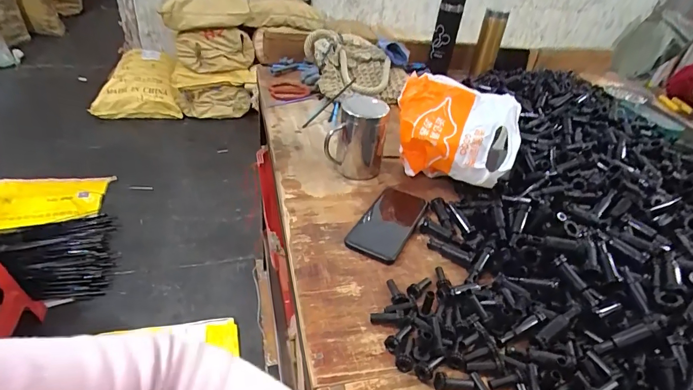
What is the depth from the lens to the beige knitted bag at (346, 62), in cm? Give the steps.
Edges: (306, 59), (389, 59)
True size across the line of sight ≈ 20.1 cm
Apparent size = 389 - 306 = 83 px
Focal length ≈ 400 px
Depth = focal length * true size / apparent size = 400 * 20.1 / 83 = 96.9 cm
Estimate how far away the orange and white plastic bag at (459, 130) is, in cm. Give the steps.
Edges: (399, 130), (519, 130)
True size across the line of sight ≈ 20.0 cm
Apparent size = 519 - 399 = 120 px
Depth = focal length * true size / apparent size = 400 * 20.0 / 120 = 66.7 cm
